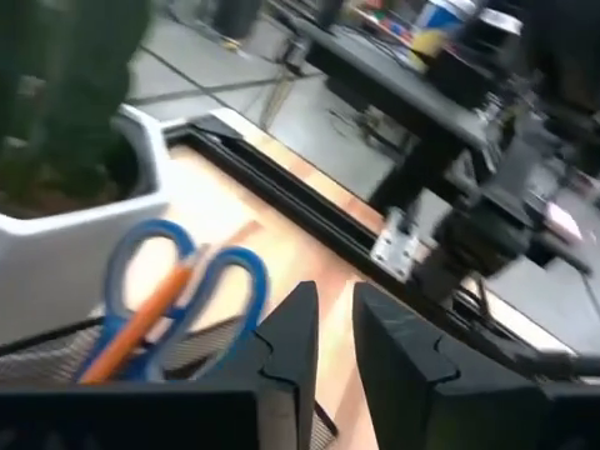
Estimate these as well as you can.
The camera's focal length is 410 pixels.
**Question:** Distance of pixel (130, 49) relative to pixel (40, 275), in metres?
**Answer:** Taking depth into account, pixel (40, 275) and pixel (130, 49) are 0.108 metres apart.

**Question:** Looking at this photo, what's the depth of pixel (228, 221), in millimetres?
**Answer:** The range from the camera to pixel (228, 221) is 407 millimetres.

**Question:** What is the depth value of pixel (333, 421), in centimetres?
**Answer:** From where the picture was taken, pixel (333, 421) is about 29.4 centimetres away.

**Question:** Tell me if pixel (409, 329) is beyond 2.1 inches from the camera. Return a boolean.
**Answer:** True

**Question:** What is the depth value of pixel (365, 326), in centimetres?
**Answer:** Pixel (365, 326) lies at roughly 8.9 centimetres from the camera.

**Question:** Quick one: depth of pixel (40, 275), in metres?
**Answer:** From where the picture was taken, pixel (40, 275) is about 0.180 metres away.

